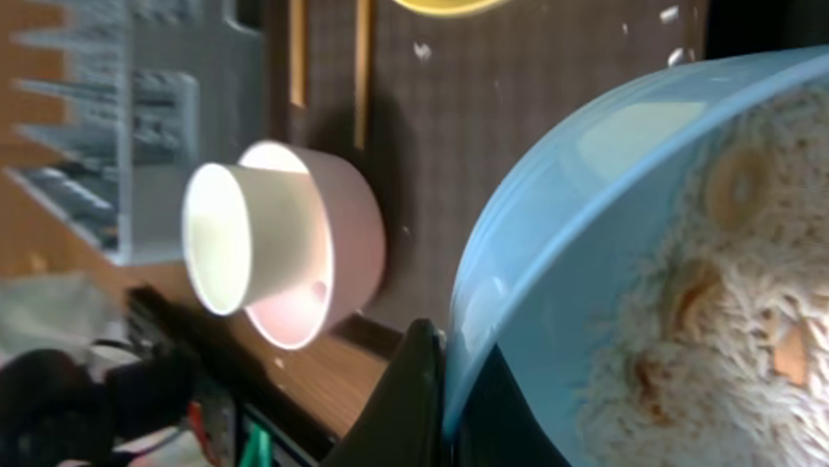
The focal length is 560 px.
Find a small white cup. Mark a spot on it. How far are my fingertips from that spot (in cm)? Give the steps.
Where the fingertips would meet: at (439, 365), depth ≈ 9.5 cm
Small white cup: at (250, 206), depth ≈ 27.2 cm
Ahead = object depth - fingertip depth = 27.2 - 9.5 = 17.7 cm
Right of the fingertips ≈ -9.3 cm
Down from the fingertips ≈ -1.3 cm
Distance = √(ahead² + right² + down²) = √(17.7² + (-9.3)² + (-1.3)²) = 20.0 cm
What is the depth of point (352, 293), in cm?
30.2
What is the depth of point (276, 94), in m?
0.398
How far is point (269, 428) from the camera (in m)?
0.407
